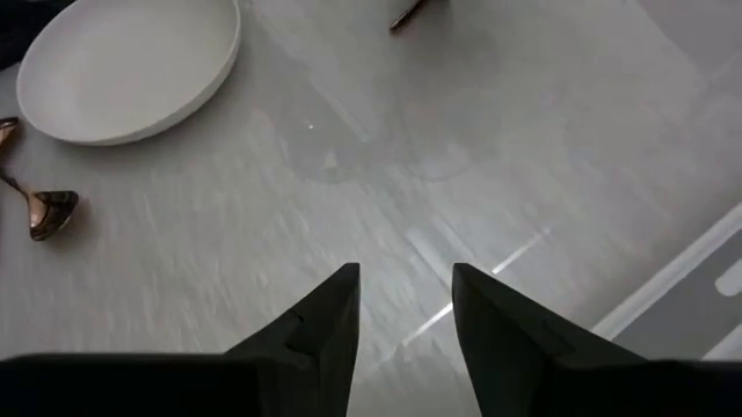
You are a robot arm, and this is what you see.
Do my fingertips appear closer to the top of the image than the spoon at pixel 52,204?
No.
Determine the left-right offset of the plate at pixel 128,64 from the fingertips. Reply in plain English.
23 cm to the left, roughly.
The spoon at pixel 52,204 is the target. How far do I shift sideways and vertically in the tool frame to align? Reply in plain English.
Move the gripper 24 cm to the left and 4 cm down.
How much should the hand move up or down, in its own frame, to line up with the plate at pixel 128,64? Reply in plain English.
It's 6 cm up.
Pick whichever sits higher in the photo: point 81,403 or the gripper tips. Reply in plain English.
In the photo, the gripper tips appear higher than point 81,403.
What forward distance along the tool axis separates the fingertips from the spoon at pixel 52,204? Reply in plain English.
Approx. 16 cm.
